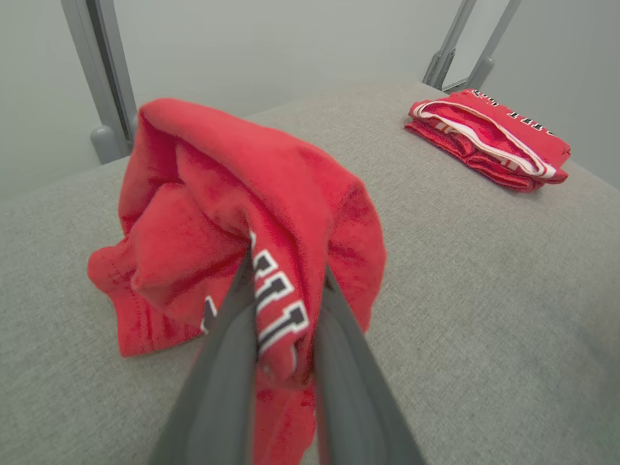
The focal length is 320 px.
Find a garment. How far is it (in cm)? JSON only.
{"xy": [497, 141], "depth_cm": 37.3}
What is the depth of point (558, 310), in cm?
24.8
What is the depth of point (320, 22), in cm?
67.2
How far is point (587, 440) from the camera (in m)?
0.191
